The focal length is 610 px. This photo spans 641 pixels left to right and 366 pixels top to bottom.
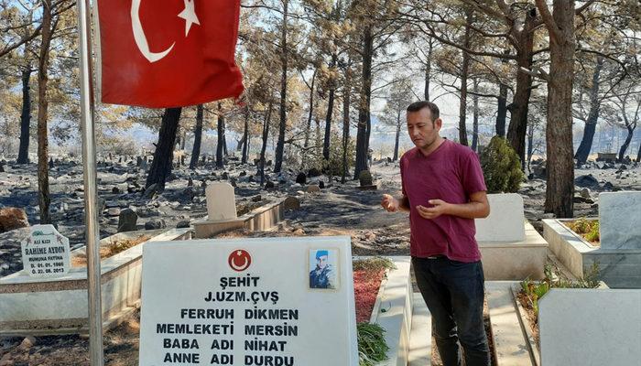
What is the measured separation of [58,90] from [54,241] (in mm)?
25758

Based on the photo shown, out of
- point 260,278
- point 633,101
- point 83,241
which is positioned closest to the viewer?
point 260,278

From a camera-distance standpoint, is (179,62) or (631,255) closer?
(179,62)

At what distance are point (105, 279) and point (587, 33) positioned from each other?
15.0m

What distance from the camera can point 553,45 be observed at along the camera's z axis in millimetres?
12312

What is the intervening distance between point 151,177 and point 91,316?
17805 mm

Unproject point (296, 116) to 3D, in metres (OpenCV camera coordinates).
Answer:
(-1.97, -5.38, 49.44)

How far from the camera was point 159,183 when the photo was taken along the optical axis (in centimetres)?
2027

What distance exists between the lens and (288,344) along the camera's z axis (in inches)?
113

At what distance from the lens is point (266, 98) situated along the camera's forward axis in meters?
22.8

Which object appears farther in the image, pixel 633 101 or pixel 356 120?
pixel 633 101

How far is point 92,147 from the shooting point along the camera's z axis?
310 centimetres

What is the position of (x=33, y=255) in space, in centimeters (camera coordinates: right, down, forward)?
(-317, 81, 675)

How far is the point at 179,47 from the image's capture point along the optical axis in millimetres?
3510

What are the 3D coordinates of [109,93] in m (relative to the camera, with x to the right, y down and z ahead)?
(-1.14, -0.48, 3.30)

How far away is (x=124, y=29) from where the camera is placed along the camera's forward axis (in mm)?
3309

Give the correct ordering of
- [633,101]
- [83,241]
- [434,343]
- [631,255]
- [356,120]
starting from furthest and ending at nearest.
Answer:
[633,101] → [356,120] → [83,241] → [631,255] → [434,343]

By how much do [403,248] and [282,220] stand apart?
475 cm

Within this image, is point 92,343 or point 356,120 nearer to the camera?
point 92,343

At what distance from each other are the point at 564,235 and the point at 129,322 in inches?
236

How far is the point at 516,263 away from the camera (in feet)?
25.9

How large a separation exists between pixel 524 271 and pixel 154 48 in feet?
19.8

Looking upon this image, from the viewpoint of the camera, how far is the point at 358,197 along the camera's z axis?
20984 mm
